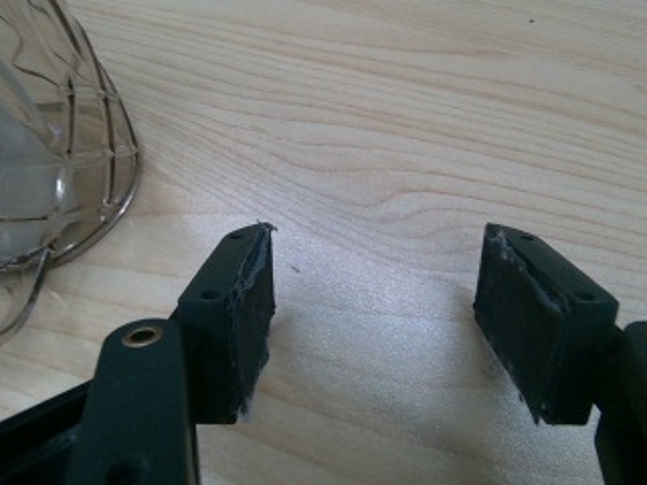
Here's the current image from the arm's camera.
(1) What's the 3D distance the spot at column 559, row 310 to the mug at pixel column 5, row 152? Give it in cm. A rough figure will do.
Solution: 11 cm
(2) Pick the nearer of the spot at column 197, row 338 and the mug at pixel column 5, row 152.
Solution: The spot at column 197, row 338
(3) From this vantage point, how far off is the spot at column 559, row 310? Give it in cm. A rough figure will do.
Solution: 7 cm
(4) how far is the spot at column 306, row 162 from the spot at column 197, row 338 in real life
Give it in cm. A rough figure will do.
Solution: 8 cm
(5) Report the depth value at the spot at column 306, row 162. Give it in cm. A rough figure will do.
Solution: 14 cm
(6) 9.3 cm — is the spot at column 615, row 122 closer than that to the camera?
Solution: No
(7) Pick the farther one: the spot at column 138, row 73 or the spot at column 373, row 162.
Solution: The spot at column 138, row 73
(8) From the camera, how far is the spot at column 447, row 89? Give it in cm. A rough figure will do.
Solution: 15 cm
